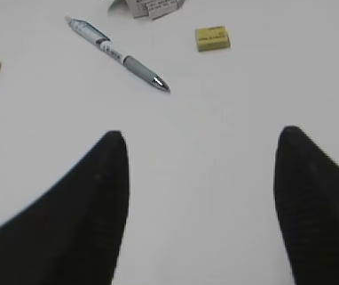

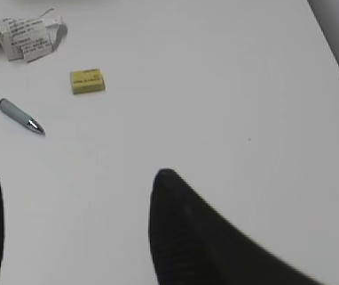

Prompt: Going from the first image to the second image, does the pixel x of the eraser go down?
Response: Yes.

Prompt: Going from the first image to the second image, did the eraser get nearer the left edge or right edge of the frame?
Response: Left edge.

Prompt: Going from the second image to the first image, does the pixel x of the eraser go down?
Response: No.

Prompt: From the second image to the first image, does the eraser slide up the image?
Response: Yes.

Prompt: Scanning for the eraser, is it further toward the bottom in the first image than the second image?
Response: No.

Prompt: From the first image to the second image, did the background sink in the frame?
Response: Yes.

